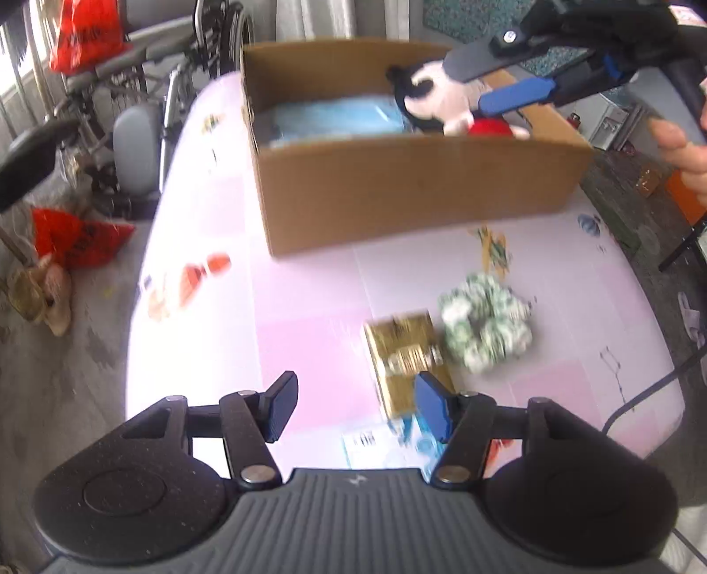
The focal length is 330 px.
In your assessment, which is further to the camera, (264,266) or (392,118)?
(392,118)

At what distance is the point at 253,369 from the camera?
250mm

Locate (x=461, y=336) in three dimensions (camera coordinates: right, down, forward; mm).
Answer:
(87, 30, 259)

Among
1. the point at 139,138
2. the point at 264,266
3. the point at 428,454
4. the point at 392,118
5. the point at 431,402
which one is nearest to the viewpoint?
the point at 431,402

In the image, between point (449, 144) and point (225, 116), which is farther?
point (225, 116)

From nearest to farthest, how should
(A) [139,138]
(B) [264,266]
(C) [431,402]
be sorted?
(C) [431,402] < (B) [264,266] < (A) [139,138]

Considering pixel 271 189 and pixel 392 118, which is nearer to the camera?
pixel 271 189

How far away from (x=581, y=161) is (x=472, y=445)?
39.3 centimetres

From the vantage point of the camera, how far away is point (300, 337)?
10.72 inches

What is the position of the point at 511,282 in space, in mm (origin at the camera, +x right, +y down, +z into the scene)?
(166, -18, 322)

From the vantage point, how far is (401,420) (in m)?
0.232

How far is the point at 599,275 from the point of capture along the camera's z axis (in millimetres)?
343

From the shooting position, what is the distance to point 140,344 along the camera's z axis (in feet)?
0.833

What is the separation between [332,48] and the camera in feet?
1.174

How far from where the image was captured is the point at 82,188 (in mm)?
838

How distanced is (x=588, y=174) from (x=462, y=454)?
6.363 feet

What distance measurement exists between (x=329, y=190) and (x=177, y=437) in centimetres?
22.4

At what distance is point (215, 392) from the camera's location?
0.236m

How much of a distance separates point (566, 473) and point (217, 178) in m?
0.412

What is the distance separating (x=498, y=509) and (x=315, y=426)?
0.683 ft

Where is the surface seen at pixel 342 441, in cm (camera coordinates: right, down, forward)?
(-0.9, 10.8, 23.4)

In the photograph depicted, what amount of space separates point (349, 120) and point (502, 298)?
302 mm

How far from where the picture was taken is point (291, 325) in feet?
0.908
